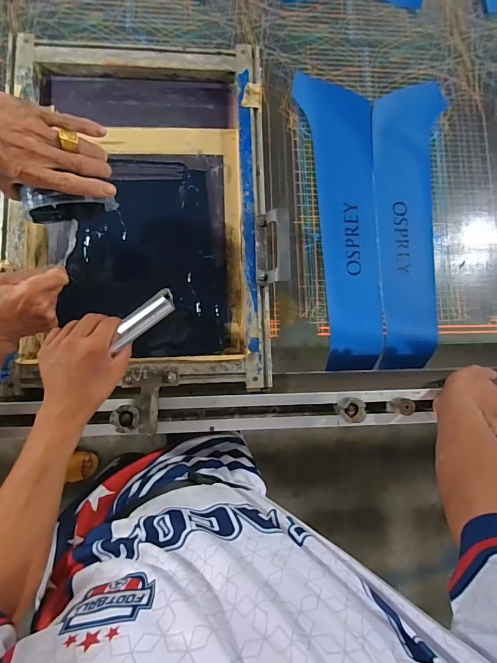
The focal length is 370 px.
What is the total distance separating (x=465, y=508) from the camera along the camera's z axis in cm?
31.2

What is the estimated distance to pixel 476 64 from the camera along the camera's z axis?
65.2 cm

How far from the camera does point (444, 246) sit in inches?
23.95

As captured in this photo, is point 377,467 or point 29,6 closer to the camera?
point 29,6

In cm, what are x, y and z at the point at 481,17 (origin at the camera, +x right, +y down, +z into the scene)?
(42.2, -57.1, 66.5)

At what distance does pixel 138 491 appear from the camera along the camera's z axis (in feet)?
1.500

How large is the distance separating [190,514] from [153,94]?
2.002ft

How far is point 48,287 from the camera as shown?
1.416ft

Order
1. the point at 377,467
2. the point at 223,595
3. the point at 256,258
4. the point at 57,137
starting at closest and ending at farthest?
the point at 223,595 → the point at 57,137 → the point at 256,258 → the point at 377,467

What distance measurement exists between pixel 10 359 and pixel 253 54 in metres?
0.593

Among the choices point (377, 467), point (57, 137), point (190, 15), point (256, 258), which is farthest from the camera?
point (377, 467)

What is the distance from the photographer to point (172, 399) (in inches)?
20.36

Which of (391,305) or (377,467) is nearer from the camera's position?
(391,305)

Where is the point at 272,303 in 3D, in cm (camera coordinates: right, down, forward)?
(3.6, -4.4, 56.6)

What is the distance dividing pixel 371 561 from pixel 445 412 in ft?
3.186

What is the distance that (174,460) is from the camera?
537 mm

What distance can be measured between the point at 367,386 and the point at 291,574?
35.8cm

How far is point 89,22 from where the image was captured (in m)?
0.588

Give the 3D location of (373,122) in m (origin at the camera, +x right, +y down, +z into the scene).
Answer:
(0.209, -0.350, 0.611)

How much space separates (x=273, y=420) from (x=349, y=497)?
87.4cm

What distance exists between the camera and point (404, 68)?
63.9cm

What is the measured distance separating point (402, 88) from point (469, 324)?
16.37 inches
